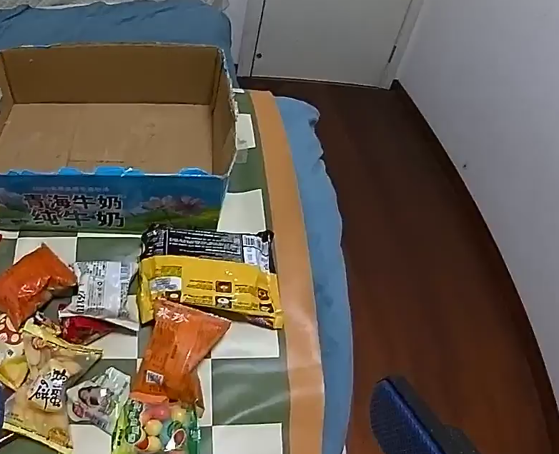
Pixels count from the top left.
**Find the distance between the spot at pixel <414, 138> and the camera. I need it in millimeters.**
roughly 2122 mm

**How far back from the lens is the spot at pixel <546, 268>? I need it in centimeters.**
roughly 144.9 cm

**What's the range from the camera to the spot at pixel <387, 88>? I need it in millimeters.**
roughly 2368 mm

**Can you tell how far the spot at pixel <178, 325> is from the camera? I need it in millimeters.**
roughly 409 mm

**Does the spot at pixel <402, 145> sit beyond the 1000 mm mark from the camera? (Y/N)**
Y

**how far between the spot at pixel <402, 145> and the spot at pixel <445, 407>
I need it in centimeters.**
roughly 123.1 cm

